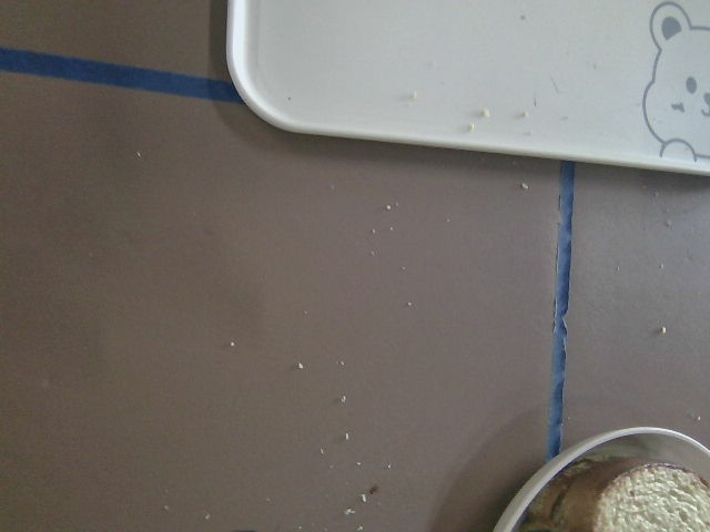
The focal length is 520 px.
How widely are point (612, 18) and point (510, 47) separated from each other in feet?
0.254

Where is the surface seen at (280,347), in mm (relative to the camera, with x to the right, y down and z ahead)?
(-36, 37, 244)

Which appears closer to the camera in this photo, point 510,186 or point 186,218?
point 186,218

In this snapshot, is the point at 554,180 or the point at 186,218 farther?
the point at 554,180

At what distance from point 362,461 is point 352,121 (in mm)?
169

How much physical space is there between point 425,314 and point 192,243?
12.1 cm

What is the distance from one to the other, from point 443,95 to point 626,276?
15.8cm

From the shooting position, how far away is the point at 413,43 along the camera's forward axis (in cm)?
26.4

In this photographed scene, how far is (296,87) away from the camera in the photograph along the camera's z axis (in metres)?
0.244

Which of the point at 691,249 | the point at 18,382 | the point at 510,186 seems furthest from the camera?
the point at 691,249

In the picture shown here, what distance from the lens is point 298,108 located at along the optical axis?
244mm

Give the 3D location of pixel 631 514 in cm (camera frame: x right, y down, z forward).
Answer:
(13.3, 11.8, 24.7)

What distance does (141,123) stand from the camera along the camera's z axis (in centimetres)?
22.4

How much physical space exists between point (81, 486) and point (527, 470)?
0.740 feet

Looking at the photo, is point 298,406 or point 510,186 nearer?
point 298,406

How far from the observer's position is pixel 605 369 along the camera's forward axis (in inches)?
12.13

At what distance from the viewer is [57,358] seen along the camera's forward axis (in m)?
0.215

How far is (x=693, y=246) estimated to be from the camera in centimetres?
33.1

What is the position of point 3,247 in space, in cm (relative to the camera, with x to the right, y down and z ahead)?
(-14.2, -0.9, 20.8)

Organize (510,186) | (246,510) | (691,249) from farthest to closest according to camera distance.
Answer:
1. (691,249)
2. (510,186)
3. (246,510)

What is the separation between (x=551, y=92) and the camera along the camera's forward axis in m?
0.291

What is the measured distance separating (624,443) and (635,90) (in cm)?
20.8

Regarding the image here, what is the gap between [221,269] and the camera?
0.235 metres
